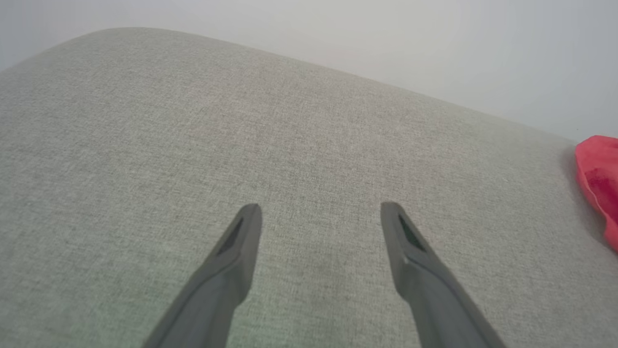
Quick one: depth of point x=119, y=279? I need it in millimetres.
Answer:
about 139 millimetres
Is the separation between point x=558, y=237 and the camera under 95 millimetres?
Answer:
no
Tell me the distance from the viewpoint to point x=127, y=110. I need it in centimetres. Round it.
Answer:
about 23 centimetres
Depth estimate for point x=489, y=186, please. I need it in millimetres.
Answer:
about 232 millimetres
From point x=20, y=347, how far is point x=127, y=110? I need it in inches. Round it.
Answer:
about 7 inches
